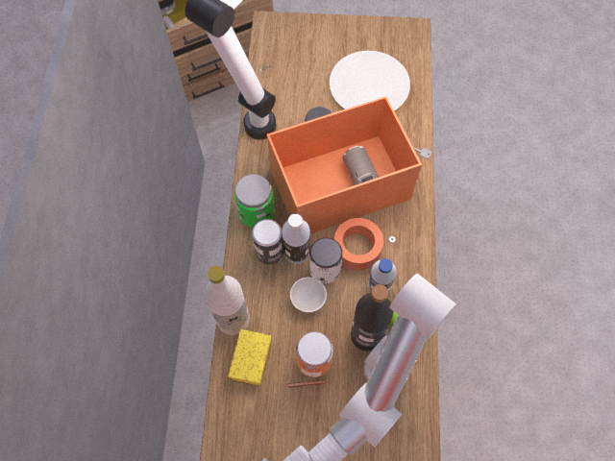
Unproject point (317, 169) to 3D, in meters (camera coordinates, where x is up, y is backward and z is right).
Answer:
(0.155, -1.653, 0.026)

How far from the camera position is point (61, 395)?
4.344ft

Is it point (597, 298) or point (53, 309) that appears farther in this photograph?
point (597, 298)

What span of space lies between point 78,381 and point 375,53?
3.694 feet

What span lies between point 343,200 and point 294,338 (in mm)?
333

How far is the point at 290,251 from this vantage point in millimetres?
1484

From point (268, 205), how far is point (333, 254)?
0.197m

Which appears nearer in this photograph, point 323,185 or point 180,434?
point 323,185

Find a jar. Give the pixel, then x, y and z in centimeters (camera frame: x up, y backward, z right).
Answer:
(314, 353), at (-25.6, -135.2, 1.5)

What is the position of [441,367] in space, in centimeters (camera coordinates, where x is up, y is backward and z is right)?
(-49.6, -236.1, 48.6)

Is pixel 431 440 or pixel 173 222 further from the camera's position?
pixel 173 222

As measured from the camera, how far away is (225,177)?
105.71 inches

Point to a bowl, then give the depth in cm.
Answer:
(307, 294), 151.6 cm

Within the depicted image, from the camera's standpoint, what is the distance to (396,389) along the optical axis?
3.577ft

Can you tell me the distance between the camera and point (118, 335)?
1.676 m

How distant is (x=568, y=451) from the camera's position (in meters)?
2.240

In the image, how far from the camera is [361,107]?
1537 mm

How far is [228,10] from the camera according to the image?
1.203 metres

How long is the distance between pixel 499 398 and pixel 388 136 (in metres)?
1.186
